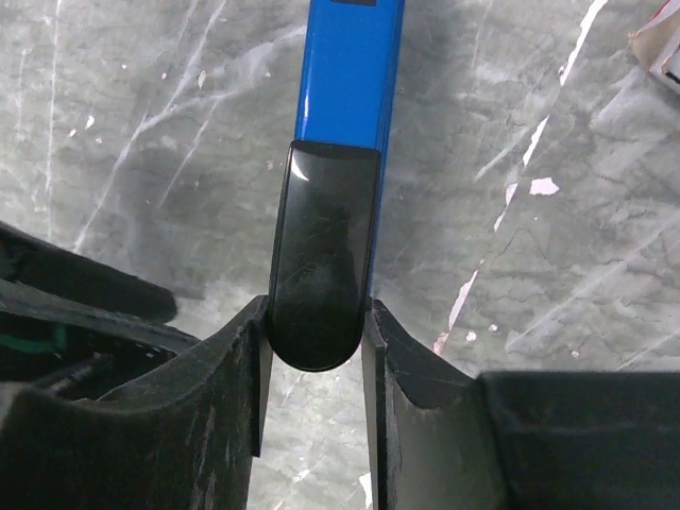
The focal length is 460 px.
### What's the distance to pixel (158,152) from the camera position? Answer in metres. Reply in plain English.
0.211 m from the camera.

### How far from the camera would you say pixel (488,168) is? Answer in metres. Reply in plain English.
I'd estimate 0.164 m.

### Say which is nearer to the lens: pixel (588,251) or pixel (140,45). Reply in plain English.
Pixel (588,251) is in front.

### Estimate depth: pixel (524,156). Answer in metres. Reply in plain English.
Depth: 0.159 m.

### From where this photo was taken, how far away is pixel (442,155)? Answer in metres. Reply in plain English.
Its depth is about 0.168 m.

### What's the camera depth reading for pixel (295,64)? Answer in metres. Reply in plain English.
Estimated at 0.182 m.

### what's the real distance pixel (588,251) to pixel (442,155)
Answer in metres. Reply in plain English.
0.060 m or so.

